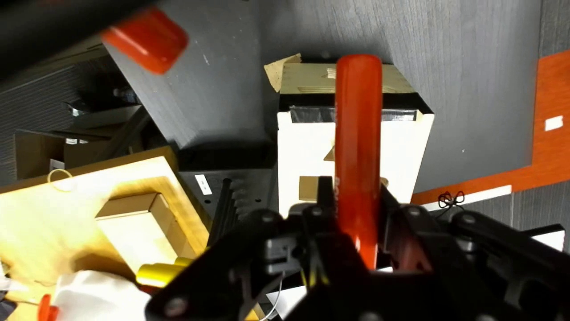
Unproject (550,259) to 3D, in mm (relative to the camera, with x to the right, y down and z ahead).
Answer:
(80, 30, 99)

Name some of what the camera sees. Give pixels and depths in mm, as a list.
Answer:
- glossy red-handled T-shaped hex key (358, 133): 141 mm

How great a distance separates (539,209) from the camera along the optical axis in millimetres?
1580

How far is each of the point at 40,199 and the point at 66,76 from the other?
95.3cm

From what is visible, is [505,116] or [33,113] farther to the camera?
[33,113]

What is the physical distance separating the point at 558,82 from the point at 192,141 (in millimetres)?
500

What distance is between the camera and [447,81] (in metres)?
0.426

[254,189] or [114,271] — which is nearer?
[254,189]

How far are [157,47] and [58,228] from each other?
583 mm

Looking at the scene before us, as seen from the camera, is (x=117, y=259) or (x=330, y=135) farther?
(x=117, y=259)

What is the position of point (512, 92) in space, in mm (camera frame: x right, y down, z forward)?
(296, -91, 432)

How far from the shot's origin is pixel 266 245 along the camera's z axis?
0.369 ft

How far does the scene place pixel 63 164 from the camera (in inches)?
44.77

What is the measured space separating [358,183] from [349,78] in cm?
4.6

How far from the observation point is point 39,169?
1.136 m

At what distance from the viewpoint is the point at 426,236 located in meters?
0.105

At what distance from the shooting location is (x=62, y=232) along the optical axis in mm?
557

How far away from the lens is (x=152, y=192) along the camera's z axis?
50.4 centimetres
